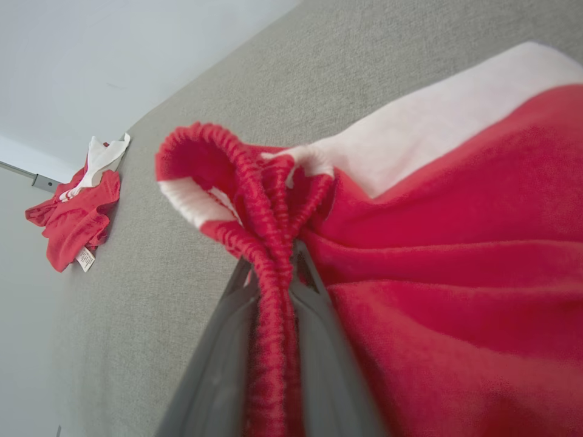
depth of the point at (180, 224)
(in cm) About 25.2 cm.
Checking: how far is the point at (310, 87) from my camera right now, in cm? I'd say 20.5 cm.
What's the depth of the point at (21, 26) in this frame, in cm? It's roughly 53.9 cm from the lens.
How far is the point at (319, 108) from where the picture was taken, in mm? I'd say 190 mm.
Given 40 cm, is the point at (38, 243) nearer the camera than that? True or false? False
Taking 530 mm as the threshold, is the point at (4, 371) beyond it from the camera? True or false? True
